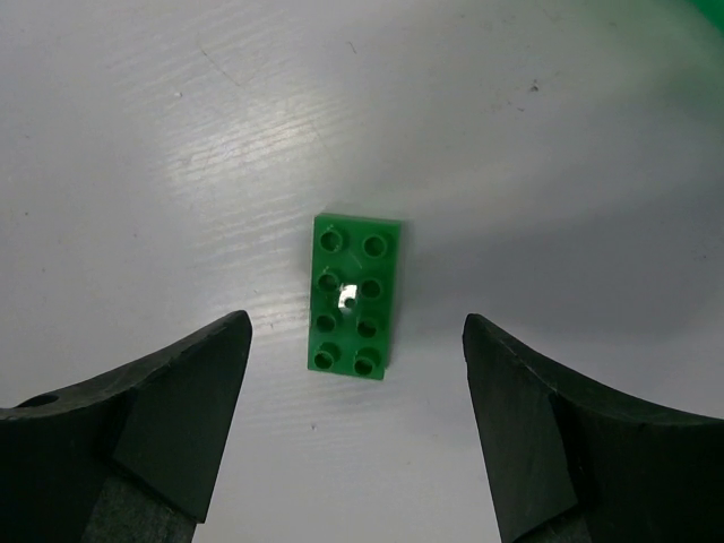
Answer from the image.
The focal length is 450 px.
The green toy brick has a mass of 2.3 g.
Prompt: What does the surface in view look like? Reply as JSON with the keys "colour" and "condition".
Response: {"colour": "pale grey or white", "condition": "lightly scuffed, with small specks"}

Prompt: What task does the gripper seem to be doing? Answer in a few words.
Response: Reaching to pick something up

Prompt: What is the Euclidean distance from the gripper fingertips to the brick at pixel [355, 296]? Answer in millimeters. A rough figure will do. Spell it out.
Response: Twenty millimetres.

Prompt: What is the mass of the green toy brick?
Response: The green toy brick has a mass of 2.3 g.

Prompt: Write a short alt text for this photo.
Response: Green toy brick between gripper fingers

